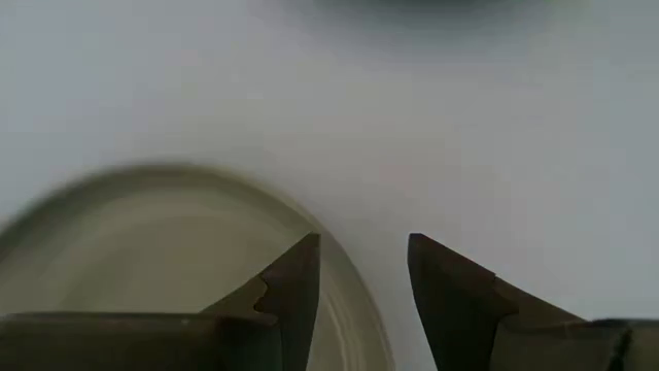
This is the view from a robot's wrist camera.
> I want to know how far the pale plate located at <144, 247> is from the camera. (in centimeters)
The camera is 15.8 cm from the pale plate located at <144, 247>.
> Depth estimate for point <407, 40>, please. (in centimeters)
The depth is 16.9 cm.
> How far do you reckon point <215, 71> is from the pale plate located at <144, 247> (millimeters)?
roughly 95 mm
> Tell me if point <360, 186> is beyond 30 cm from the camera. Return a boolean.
false
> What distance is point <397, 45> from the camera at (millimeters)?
Its depth is about 169 mm.
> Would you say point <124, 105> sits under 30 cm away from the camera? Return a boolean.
true
